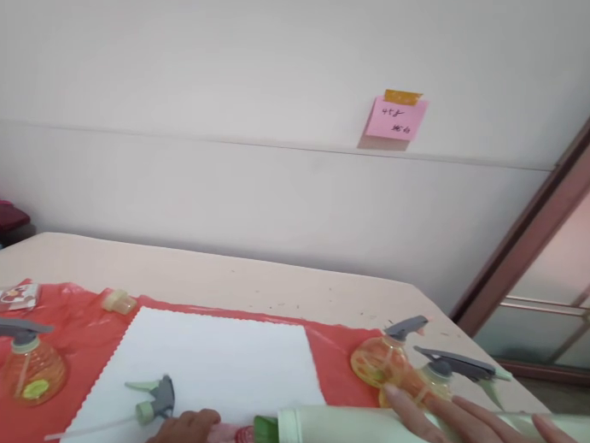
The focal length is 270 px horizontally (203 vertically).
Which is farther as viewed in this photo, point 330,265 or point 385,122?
point 330,265

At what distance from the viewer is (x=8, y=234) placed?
662 mm

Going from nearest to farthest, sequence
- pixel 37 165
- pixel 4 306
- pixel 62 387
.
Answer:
pixel 62 387, pixel 4 306, pixel 37 165

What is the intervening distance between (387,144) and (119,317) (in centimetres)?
91.4

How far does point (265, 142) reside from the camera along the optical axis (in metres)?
0.836

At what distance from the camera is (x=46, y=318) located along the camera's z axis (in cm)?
44.1

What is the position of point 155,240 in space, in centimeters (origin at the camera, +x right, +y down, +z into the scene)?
(-49.3, 9.3, 87.5)

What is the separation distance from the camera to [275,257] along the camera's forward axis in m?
0.947

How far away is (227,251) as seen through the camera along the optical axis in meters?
0.919

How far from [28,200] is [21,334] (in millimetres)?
837

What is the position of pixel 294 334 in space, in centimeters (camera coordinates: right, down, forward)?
(-1.1, 32.5, 62.9)

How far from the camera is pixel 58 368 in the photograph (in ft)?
1.068

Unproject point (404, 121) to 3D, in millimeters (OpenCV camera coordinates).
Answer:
(275, -366, 851)

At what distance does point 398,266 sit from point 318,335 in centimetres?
48.3

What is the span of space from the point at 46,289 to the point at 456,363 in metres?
0.777

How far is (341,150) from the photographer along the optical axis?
86.7cm

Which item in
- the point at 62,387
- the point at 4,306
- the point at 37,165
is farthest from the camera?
the point at 37,165

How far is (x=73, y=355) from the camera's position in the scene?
0.398 m

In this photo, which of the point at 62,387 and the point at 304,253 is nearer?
the point at 62,387

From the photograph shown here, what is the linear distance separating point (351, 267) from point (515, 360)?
0.933 metres

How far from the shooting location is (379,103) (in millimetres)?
814

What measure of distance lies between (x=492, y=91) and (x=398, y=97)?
249 mm
